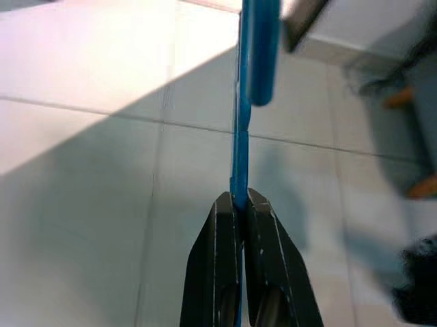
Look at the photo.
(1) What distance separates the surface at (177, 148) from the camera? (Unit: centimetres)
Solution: 84.7 centimetres.
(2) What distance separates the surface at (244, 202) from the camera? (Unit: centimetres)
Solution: 9.1 centimetres.
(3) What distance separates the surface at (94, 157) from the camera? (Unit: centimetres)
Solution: 80.9 centimetres.
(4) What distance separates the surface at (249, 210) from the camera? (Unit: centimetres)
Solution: 8.7 centimetres.
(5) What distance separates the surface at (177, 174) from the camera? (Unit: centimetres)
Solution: 82.5 centimetres.
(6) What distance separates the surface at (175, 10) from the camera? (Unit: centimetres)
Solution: 99.9 centimetres.
